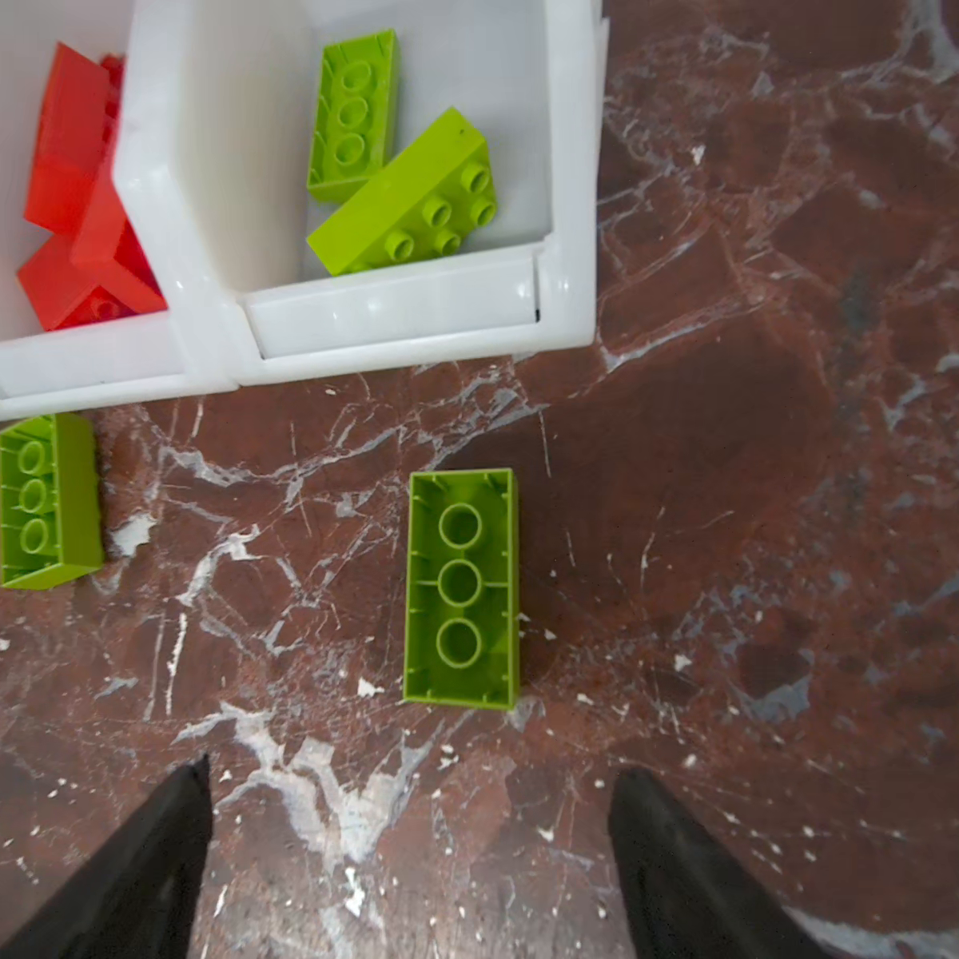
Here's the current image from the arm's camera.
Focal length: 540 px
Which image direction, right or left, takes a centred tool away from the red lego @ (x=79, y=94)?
right
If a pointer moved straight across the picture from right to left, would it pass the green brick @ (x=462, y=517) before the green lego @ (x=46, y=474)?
yes
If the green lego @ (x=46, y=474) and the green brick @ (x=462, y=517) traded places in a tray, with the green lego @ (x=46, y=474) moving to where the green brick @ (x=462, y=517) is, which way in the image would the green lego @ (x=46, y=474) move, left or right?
right
